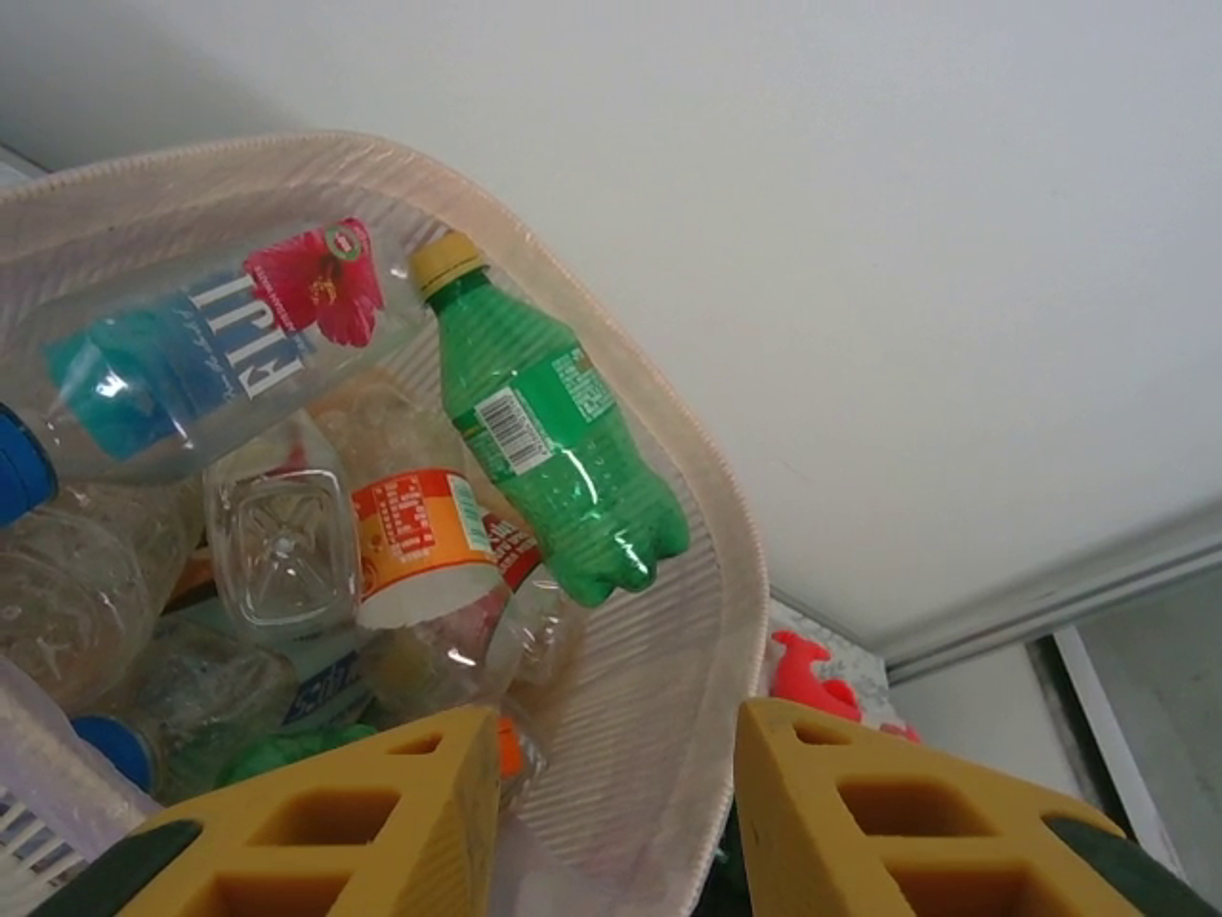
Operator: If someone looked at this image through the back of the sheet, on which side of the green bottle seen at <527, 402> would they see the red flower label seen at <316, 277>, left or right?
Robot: Right.
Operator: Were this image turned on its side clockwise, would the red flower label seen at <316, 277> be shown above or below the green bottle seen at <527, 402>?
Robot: Above.
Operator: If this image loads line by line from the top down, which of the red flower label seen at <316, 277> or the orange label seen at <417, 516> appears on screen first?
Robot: The red flower label.
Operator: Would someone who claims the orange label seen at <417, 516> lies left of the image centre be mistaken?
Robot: No.
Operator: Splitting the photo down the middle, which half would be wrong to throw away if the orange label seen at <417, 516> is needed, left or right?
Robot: Left.
